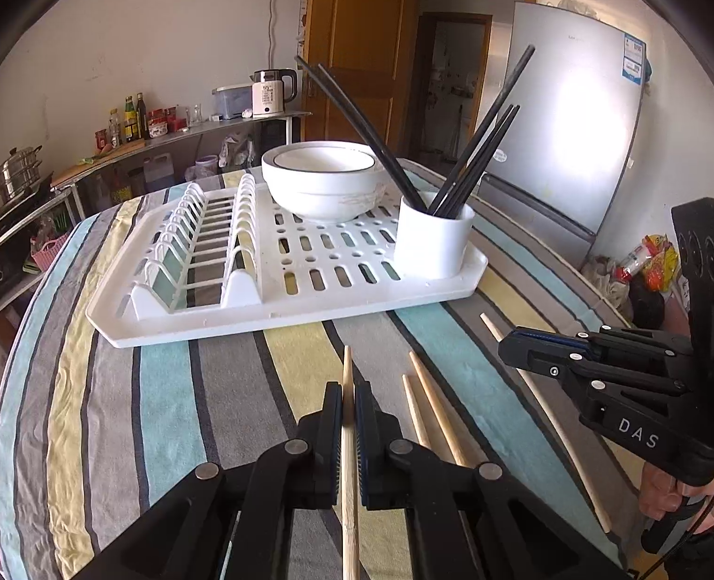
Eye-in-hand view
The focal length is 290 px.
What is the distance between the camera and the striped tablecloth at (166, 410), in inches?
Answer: ~5.8 in
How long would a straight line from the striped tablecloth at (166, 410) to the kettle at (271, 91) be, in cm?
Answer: ~132.9 cm
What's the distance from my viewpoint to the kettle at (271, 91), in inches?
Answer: ~40.2 in
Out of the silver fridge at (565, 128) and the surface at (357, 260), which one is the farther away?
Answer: the silver fridge at (565, 128)
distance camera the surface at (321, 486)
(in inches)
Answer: ~2.5 in
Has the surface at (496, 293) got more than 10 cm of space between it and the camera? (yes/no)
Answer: yes
